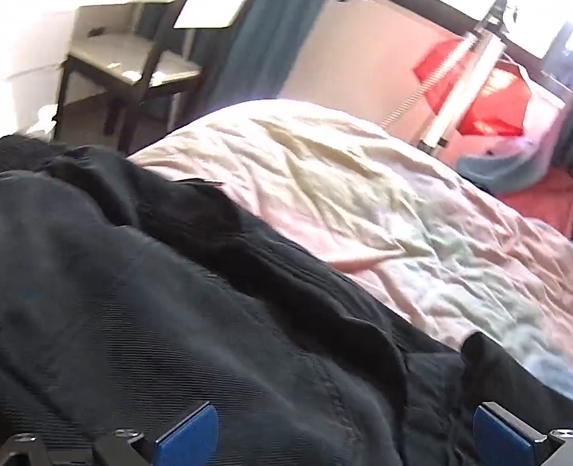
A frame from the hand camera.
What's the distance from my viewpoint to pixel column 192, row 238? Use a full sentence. The camera's distance to pixel column 192, row 238 comes out to 35.1 centimeters.
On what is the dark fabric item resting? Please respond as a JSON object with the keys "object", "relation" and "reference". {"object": "black garment", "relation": "on", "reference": "pale, multicoloured bedding"}
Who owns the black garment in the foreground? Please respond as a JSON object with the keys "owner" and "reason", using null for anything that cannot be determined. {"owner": null, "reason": "The photo does not show who owns it."}
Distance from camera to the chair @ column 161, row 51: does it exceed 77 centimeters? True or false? True.
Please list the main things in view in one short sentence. The view contains a black garment, pale multicoloured bedding, a chair, a curtain, a metallic pole, a red object in the background, and blue gripper fingertips.
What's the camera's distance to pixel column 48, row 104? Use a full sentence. The photo places pixel column 48, row 104 at a depth of 117.3 centimeters.
